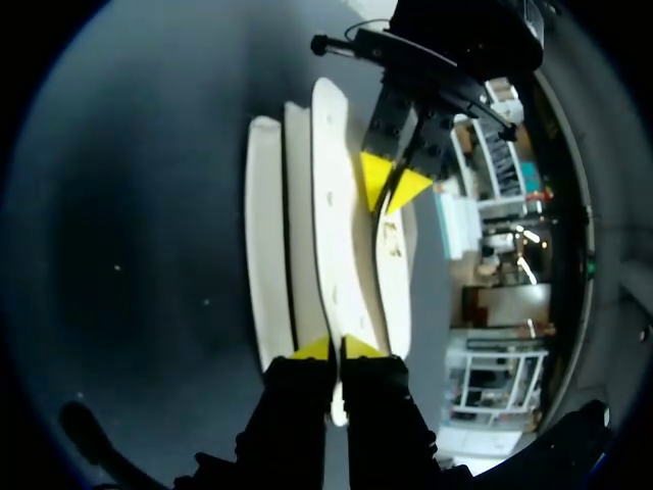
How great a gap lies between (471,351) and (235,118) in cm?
343.8

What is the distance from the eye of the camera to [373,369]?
7.3cm

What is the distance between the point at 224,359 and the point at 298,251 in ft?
0.274

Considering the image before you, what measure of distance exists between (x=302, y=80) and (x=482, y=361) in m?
3.658

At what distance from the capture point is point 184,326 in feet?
0.296

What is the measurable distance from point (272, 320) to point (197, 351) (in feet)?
0.172

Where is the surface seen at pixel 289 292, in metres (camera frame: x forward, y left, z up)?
(0.139, 0.031, -0.026)

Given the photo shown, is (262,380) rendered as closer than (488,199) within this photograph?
Yes

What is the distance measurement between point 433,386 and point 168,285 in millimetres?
544

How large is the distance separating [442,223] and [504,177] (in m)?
1.362

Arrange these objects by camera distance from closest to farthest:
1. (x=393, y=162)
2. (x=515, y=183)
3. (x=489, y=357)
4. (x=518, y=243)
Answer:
(x=393, y=162) → (x=515, y=183) → (x=489, y=357) → (x=518, y=243)

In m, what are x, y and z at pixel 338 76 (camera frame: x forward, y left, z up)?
(0.226, -0.003, 0.246)

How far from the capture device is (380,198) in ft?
0.483

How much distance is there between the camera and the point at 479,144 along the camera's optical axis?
6.754ft

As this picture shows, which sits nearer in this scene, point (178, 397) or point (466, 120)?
point (178, 397)

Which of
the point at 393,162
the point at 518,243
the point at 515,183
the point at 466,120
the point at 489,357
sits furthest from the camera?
the point at 518,243

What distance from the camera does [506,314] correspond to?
3.106 metres

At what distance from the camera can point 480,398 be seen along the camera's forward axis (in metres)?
2.548

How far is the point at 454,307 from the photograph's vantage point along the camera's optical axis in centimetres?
372.6

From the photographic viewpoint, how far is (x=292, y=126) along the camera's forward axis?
147mm

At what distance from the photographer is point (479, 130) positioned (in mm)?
1900

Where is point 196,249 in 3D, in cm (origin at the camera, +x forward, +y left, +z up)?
(10.1, 7.6, 0.2)

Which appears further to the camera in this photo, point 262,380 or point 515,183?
point 515,183
